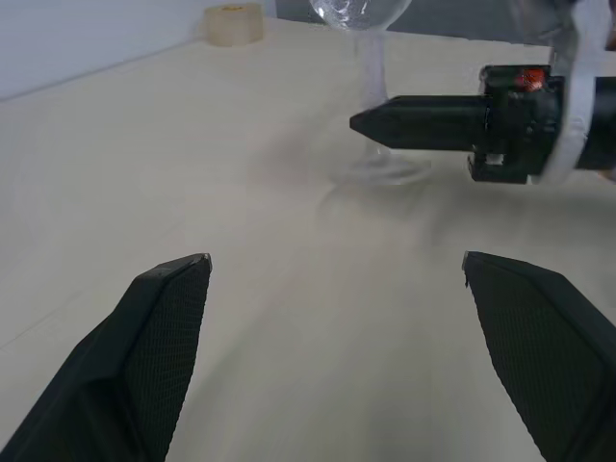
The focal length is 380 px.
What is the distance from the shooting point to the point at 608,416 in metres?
0.058

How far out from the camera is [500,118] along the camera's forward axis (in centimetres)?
18.4

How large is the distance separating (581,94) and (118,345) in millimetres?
205

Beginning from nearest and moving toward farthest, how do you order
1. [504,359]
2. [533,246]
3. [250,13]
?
[504,359], [533,246], [250,13]

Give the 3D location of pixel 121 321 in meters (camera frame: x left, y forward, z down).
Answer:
(0.032, 0.066, 0.016)

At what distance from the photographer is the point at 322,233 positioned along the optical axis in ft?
0.846

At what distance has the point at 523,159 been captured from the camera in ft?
0.621

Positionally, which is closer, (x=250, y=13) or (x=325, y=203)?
(x=325, y=203)

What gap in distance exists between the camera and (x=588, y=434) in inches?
2.42

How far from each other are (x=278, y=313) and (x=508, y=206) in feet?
0.599

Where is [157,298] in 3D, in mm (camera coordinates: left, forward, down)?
(28, 71, 13)

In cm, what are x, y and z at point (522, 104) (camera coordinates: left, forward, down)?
(-10.2, 17.9, -6.1)

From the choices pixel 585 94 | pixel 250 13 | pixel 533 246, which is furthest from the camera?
pixel 250 13

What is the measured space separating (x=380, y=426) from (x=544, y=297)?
105 mm

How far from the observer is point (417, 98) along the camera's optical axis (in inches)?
7.95

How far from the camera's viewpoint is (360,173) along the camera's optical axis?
12.22 inches

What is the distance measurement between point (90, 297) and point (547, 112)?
0.262m

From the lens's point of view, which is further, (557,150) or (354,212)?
(354,212)

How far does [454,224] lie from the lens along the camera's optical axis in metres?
0.259

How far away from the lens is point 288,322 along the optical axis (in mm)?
201

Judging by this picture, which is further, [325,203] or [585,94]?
[325,203]

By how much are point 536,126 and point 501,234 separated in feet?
0.292
